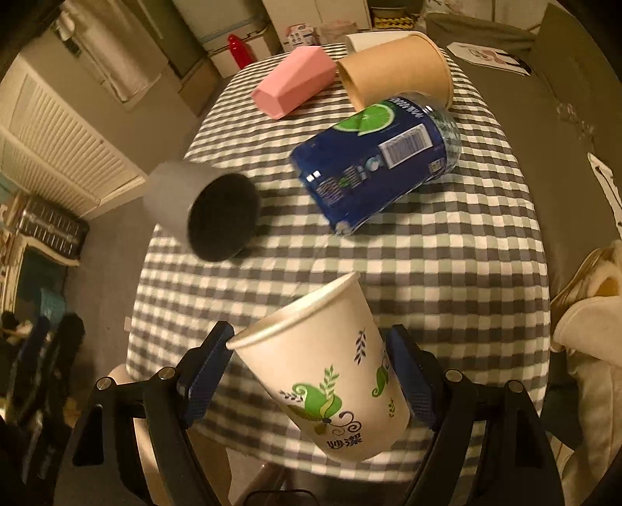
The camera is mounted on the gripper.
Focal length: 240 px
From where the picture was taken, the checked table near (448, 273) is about 0.143 meters away.
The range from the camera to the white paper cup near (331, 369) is 0.080 meters.
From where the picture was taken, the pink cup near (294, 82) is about 0.205 meters away.
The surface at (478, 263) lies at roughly 0.138 meters from the camera.
